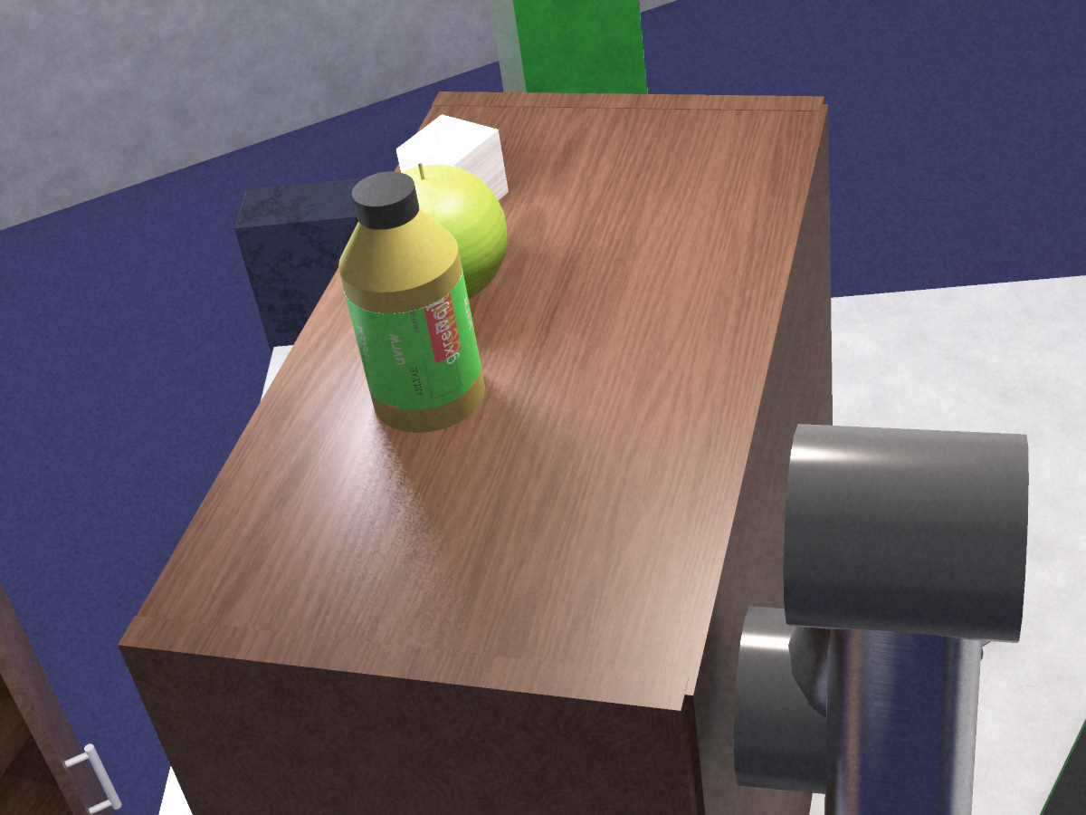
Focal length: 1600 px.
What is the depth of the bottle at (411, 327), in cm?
81.2
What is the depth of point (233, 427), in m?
3.079
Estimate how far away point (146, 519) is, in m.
2.908
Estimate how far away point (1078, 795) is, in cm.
117.3
